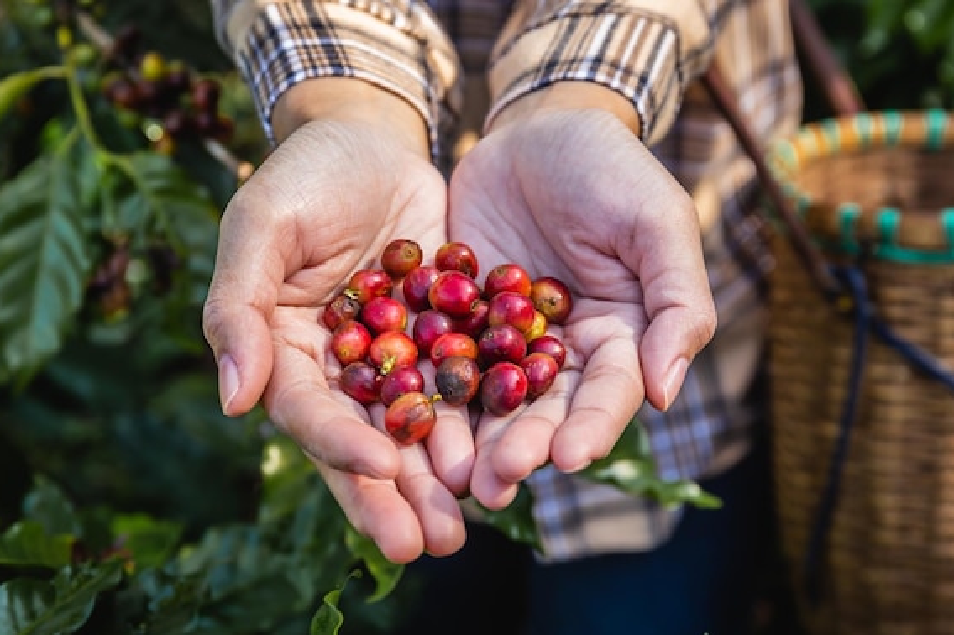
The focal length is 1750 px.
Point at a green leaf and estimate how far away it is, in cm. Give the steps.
Location: (34, 259)
Edge pixels: (15, 370), (49, 155)
Size in the image = sqrt((49 - 15)^2 + (370 - 155)^2) = 218 px
True size: about 9.5 cm
Distance from the camera = focal length * true size / size in the image = 1750 * 9.5 / 218 = 76.3 cm
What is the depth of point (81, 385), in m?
1.01
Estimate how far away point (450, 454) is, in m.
0.60
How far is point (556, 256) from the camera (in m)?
0.69
